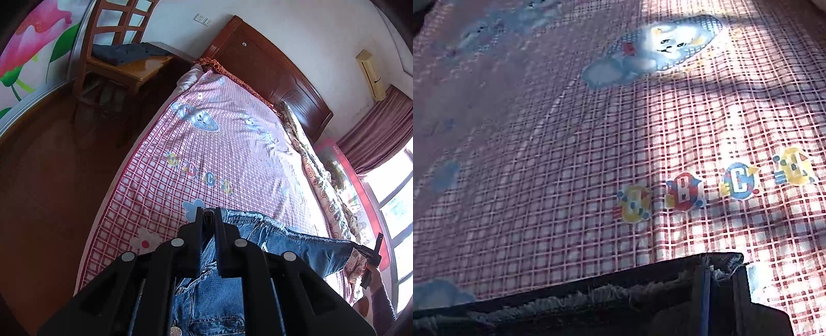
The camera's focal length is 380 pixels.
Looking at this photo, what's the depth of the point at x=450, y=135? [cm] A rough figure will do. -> 52 centimeters.
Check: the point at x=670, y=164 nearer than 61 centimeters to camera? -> Yes.
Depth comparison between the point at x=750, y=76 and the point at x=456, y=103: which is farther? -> The point at x=456, y=103.
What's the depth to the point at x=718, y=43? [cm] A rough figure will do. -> 44 centimeters.
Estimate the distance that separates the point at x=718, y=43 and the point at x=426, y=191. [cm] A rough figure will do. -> 42 centimeters.
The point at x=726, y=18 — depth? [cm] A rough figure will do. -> 48 centimeters.
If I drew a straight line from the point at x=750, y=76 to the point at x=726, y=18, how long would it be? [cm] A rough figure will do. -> 14 centimeters.
